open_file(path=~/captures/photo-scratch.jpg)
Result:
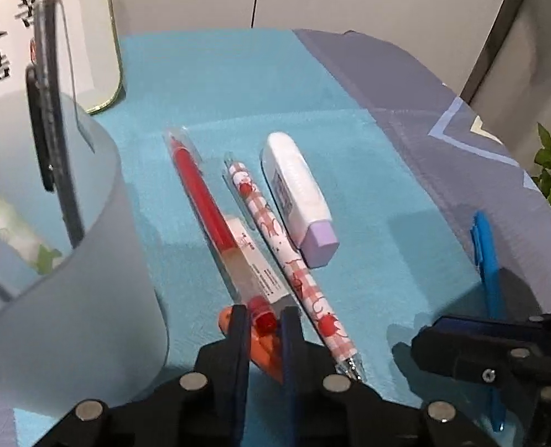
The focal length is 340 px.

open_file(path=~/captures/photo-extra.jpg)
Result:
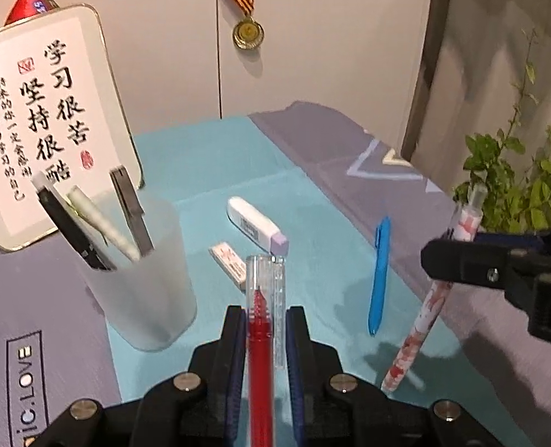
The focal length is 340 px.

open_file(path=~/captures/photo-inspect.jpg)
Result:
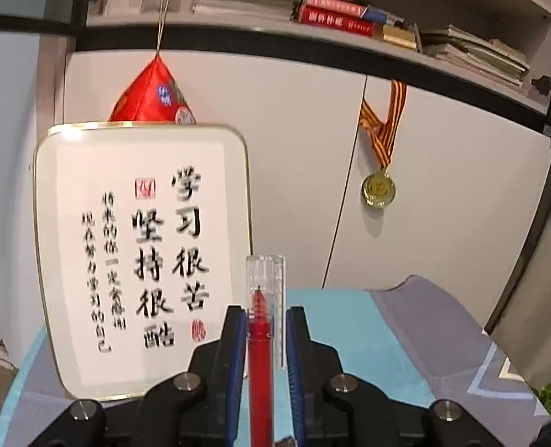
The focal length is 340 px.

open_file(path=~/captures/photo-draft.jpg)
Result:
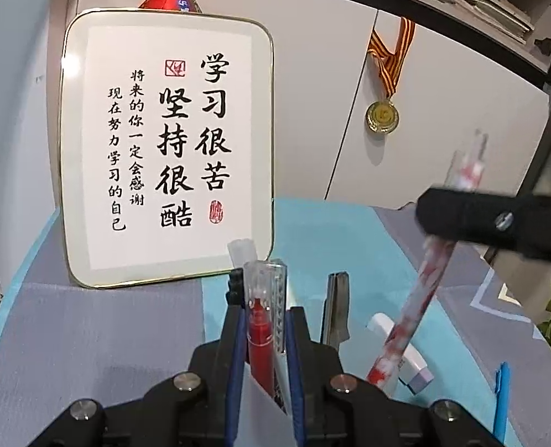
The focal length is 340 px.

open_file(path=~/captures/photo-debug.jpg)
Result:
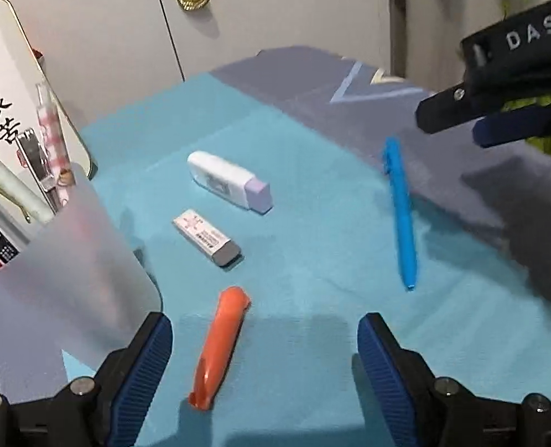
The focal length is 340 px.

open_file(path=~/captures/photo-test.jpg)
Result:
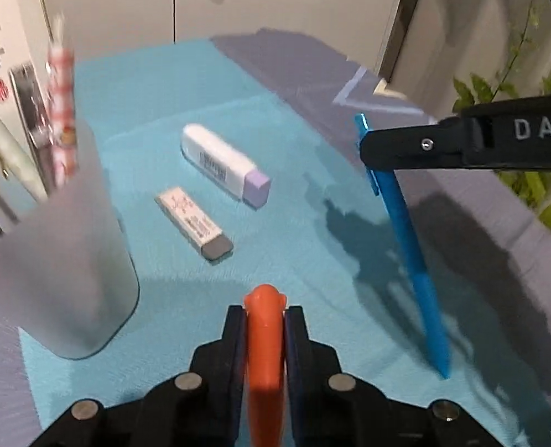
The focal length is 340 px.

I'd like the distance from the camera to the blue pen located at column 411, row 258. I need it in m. Approximately 0.154 m.
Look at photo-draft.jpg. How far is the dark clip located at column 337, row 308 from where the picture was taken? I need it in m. Roughly 0.159 m.
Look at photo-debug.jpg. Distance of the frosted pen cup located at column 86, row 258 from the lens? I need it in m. The frosted pen cup located at column 86, row 258 sits about 0.123 m away.
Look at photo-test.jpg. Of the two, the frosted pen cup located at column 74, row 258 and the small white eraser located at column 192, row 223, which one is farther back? The small white eraser, I'd say.
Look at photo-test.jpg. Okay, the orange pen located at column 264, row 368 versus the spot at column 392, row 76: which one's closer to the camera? The orange pen located at column 264, row 368 is closer to the camera.
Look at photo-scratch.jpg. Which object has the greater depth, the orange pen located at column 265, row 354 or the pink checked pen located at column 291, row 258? The pink checked pen.
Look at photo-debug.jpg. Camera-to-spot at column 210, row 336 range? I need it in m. 0.158 m or so.
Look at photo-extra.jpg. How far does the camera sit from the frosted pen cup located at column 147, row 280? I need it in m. Approximately 0.183 m.
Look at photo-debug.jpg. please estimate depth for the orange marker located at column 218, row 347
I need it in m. Estimated at 0.154 m.
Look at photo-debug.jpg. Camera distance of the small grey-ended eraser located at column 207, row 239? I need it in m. Roughly 0.204 m.
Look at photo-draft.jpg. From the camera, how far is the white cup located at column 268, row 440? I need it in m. Its depth is about 0.134 m.
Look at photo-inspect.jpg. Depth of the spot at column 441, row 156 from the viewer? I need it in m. Depth: 0.594 m.
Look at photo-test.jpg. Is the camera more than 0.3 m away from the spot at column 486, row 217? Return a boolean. false
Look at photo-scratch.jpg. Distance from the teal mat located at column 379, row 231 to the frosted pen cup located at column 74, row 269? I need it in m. Close to 0.163 m.
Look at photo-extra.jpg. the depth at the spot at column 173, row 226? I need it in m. The spot at column 173, row 226 sits about 0.195 m away.
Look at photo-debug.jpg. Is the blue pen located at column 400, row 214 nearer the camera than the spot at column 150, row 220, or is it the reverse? The blue pen located at column 400, row 214.
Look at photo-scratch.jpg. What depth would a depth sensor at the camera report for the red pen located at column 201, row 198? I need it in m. That's 0.165 m.
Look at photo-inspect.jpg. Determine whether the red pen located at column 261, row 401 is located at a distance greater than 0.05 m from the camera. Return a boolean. true
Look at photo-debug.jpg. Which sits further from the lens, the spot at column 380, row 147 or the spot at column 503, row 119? It's the spot at column 380, row 147.
